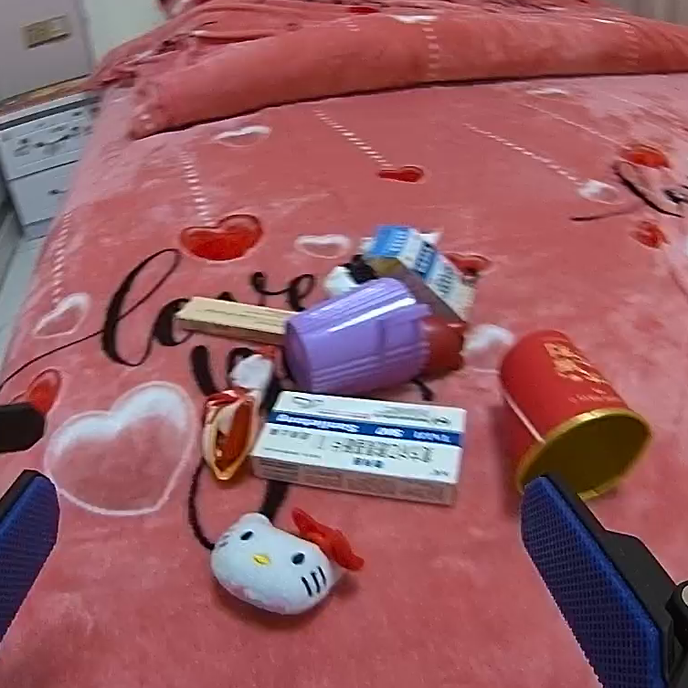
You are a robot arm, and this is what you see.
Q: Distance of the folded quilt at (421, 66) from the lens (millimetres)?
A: approximately 919 mm
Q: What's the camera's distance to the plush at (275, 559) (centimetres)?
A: approximately 22.9 cm
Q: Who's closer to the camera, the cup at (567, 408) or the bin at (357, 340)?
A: the cup
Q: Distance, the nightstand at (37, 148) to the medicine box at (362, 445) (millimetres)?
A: approximately 1684 mm
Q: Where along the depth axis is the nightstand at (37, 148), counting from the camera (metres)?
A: approximately 1.631 m
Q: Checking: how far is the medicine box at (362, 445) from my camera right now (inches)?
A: approximately 11.6 in
